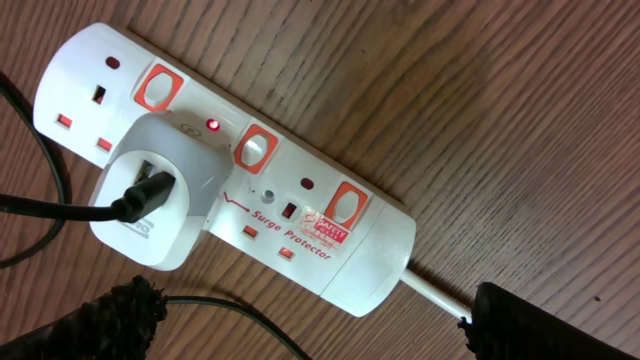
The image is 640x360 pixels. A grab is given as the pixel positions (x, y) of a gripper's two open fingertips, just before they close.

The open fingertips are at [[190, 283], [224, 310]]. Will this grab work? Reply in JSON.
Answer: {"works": false, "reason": "slips"}

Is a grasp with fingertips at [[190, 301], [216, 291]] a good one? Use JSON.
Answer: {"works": false, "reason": "too_narrow"}

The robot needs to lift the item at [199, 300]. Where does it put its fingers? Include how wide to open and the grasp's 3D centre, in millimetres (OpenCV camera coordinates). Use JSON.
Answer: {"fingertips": [[207, 313], [211, 279]], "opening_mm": 27, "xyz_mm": [-71, 78, 214]}

